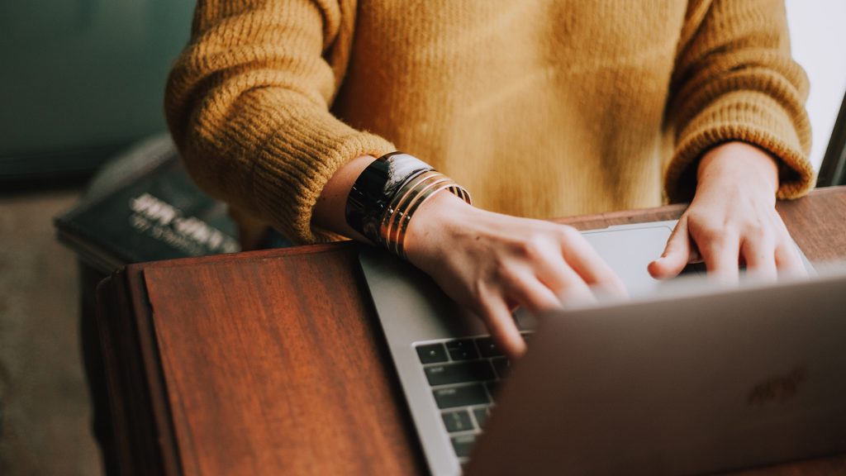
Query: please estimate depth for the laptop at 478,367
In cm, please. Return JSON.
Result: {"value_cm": 55.5}
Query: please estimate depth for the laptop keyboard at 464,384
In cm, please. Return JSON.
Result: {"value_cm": 54.5}
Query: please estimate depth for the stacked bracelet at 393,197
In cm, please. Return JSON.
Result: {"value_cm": 62.3}
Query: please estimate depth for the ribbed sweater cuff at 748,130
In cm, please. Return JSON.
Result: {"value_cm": 71.5}
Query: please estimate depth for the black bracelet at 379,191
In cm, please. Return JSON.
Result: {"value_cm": 62.8}
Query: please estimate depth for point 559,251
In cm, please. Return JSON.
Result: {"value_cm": 58.5}
